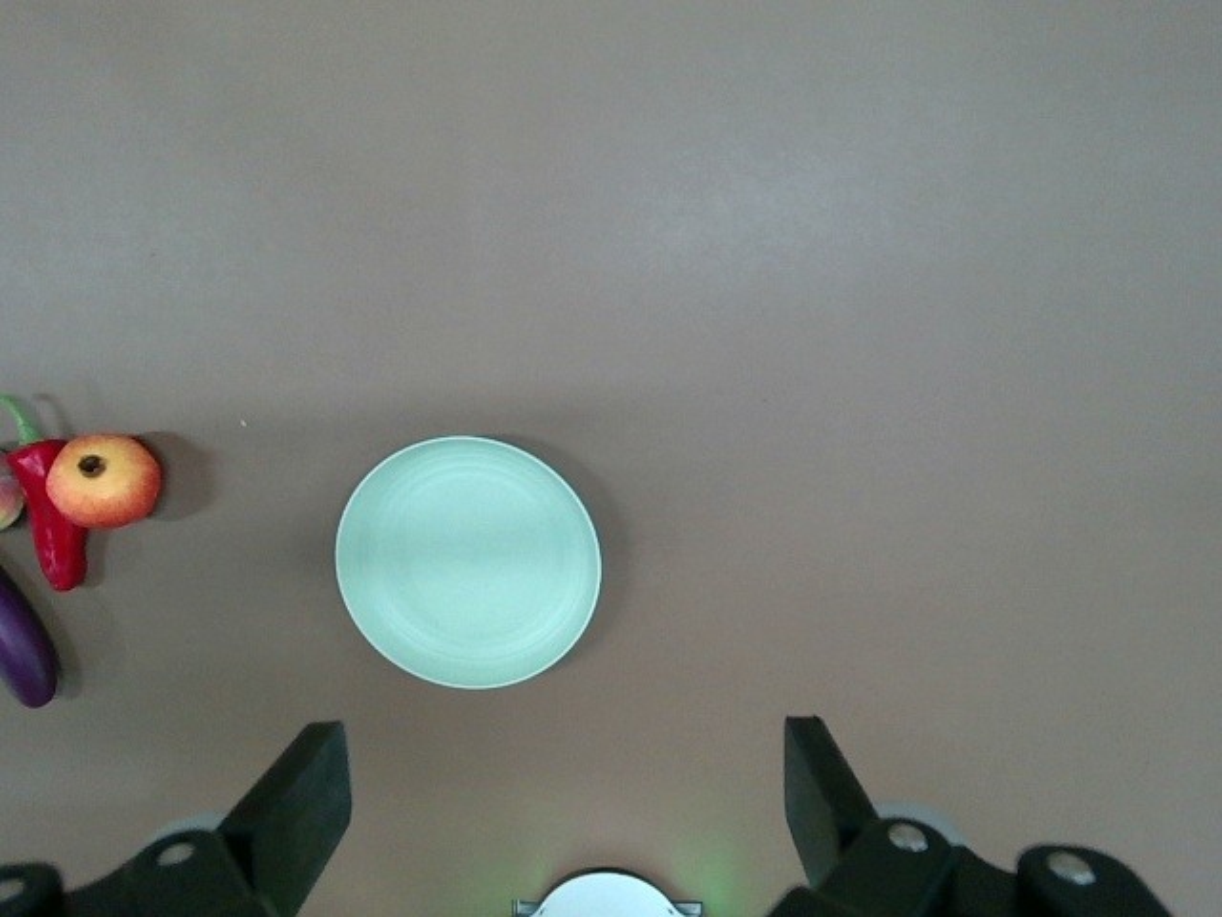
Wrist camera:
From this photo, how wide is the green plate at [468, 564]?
Around 22.3 cm
